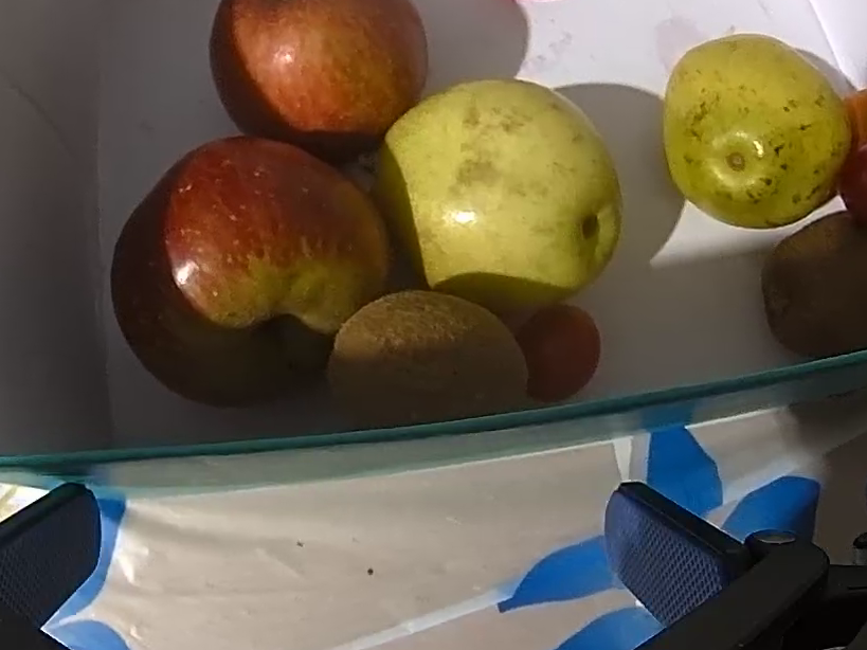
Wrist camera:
Would choosing the cherry tomato at (x=562, y=348) be an error if the request was for whichever of the cherry tomato at (x=562, y=348) and the fuzzy brown kiwi is further left in the image?
=> yes
From the viewpoint of someone standing in front of the camera but facing away from the lens, on which side, right or left, does the cherry tomato at (x=562, y=348) sit relative to the fuzzy brown kiwi?
=> right
